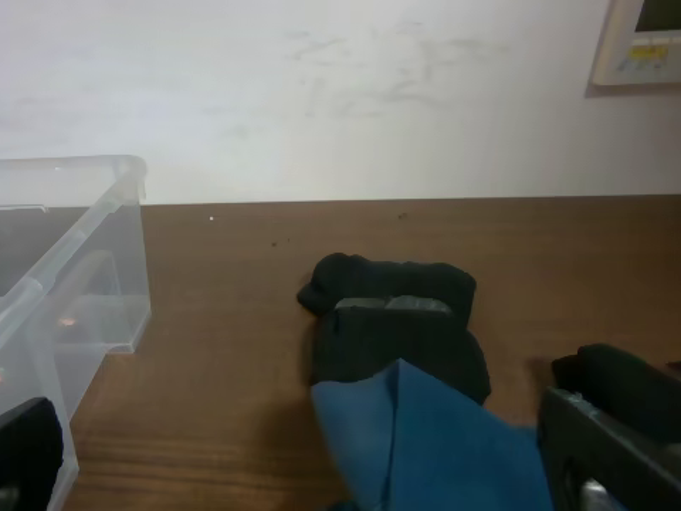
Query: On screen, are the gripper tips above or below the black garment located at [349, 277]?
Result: below
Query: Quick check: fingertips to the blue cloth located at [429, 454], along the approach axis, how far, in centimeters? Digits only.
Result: 7.4
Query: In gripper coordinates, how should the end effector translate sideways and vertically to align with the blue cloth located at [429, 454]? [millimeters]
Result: 65 to the right; 91 down
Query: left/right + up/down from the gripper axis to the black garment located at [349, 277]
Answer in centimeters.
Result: 6.0 to the right; 11.5 down
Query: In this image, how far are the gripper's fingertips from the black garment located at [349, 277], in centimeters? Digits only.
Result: 31.5
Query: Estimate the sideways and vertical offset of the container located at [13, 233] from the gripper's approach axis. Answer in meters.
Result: 0.241 to the left; 0.083 down
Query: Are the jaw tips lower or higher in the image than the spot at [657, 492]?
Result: higher
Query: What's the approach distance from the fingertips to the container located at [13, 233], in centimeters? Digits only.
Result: 30.9
